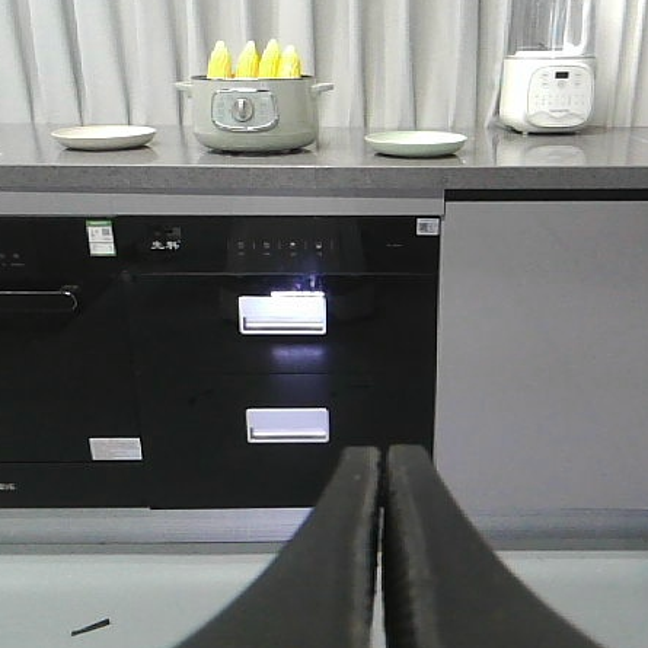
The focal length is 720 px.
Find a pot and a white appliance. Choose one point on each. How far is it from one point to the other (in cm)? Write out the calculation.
Pot: pixel (248, 115), depth ≈ 130.8 cm
White appliance: pixel (549, 66), depth ≈ 160.4 cm
Gap in the image plane ≈ 63.8 cm
Depth gap = 160.4 - 130.8 = 29.6 cm
Straight-line distance = √(gap in the image plane² + depth gap²) = √(63.8² + 29.6²) = 70.3 cm
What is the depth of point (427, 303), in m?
1.362
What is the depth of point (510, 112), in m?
1.701
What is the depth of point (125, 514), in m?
1.545
